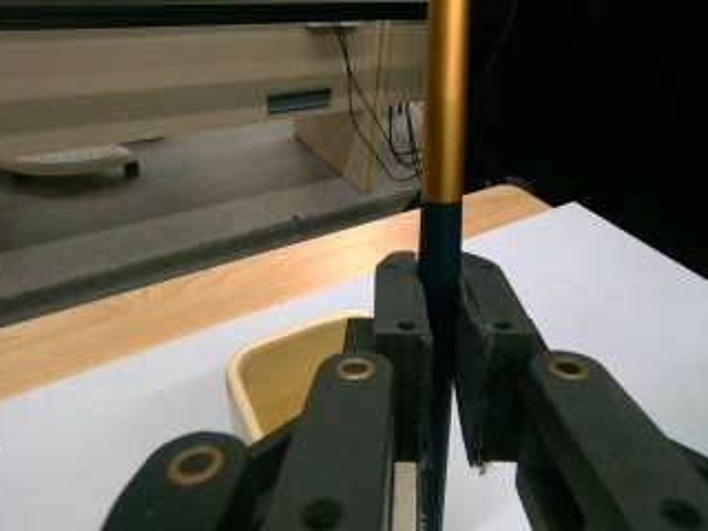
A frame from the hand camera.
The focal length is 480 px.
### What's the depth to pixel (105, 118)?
roughly 1.22 m

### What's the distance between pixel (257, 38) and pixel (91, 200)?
roughly 0.80 m

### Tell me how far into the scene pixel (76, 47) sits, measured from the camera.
roughly 1.11 m

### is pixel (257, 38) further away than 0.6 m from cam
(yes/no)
yes

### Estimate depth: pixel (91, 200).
roughly 1.63 m

